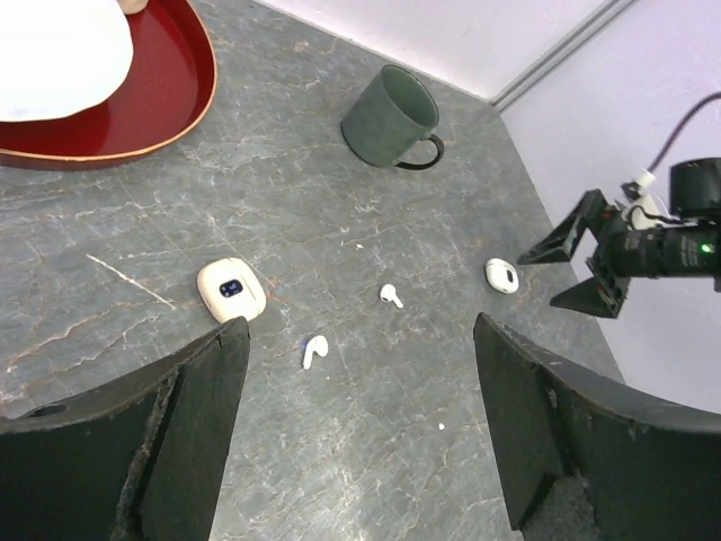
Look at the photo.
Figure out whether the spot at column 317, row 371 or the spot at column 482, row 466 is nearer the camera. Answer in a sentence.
The nearer to the camera, of the spot at column 482, row 466 and the spot at column 317, row 371, is the spot at column 317, row 371.

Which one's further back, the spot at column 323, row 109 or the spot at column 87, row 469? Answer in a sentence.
Measured from the camera, the farther of the spot at column 323, row 109 and the spot at column 87, row 469 is the spot at column 323, row 109.

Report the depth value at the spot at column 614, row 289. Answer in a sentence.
Looking through the camera, the spot at column 614, row 289 is about 52.2 cm away.

